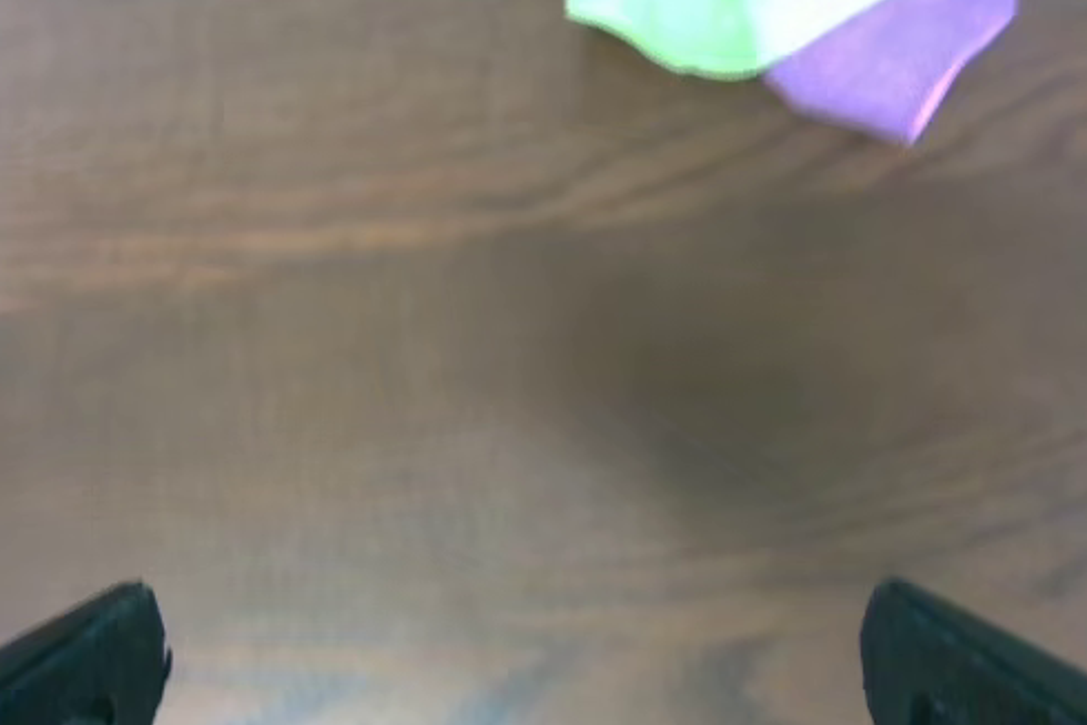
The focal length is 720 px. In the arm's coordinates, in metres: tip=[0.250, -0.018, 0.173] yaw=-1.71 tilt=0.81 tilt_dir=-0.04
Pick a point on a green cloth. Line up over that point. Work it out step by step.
Green cloth: at (717, 27)
Where the gripper would land: (552, 654)
Gap right in the picture ≈ 0.082 m
Gap up in the picture ≈ 0.268 m
Picture right, in the arm's axes = (cos(yaw), sin(yaw)) = (cos(-1.71), sin(-1.71)) = (-0.139, -0.990)
Picture up, in the arm's axes = (-sin(yaw), cos(yaw)) = (0.990, -0.139)
Move = gap right · picture right + gap up · picture up = 0.082 · (-0.139, -0.990) + 0.268 · (0.990, -0.139) = (0.254, -0.118) m
Goal = tip + move = (0.250, -0.018) + (0.254, -0.118) = (0.504, -0.136) m
Distance to move = √(0.254² + (-0.118)²) = 0.280 m
Lined up before the move (within 0.02 m)? 0.280 ≥ 0.02, so no
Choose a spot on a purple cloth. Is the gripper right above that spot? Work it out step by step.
Purple cloth: at (866, 80)
Where the gripper would land: (552, 654)
Gap right in the picture ≈ 0.139 m
Gap up in the picture ≈ 0.230 m
Picture right, in the arm's axes = (cos(yaw), sin(yaw)) = (cos(-1.71), sin(-1.71)) = (-0.139, -0.990)
Picture up, in the arm's axes = (-sin(yaw), cos(yaw)) = (0.990, -0.139)
Move = gap right · picture right + gap up · picture up = 0.139 · (-0.139, -0.990) + 0.230 · (0.990, -0.139) = (0.208, -0.170) m
Goal = tip + move = (0.250, -0.018) + (0.208, -0.170) = (0.458, -0.188) m
Distance to move = √(0.208² + (-0.170)²) = 0.269 m
Lined up (within 0.02 m)? 0.269 ≥ 0.02, so no
